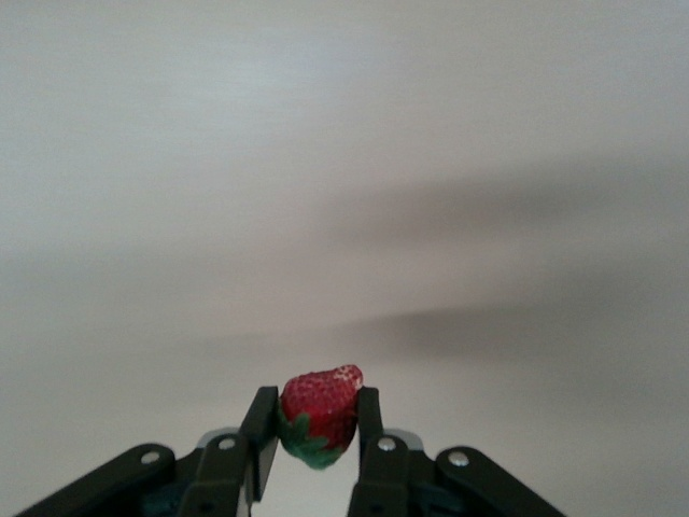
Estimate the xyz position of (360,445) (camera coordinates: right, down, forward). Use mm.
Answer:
(4, 55, 123)

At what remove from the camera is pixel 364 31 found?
21.4 cm

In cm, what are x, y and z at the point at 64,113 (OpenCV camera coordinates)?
(-16.6, -8.6, 24.2)

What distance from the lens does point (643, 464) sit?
267 mm

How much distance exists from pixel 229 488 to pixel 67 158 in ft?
0.79

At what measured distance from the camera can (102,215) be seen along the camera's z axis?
0.26 m

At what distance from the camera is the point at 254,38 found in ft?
0.72

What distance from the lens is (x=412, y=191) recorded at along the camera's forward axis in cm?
23.4

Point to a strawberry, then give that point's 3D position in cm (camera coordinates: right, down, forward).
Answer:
(317, 413), at (-1.0, 5.1, 14.0)

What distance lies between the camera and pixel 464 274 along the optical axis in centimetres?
24.4

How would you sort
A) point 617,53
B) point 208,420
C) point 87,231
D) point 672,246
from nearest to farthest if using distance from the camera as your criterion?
point 617,53, point 672,246, point 87,231, point 208,420

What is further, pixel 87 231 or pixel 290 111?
pixel 87 231

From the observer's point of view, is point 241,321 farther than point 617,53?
Yes

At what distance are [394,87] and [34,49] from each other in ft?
0.67

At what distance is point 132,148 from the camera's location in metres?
0.24

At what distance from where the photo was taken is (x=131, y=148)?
24.3 cm

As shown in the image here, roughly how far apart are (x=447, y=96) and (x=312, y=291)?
0.440 feet

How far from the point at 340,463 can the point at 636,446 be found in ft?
0.63
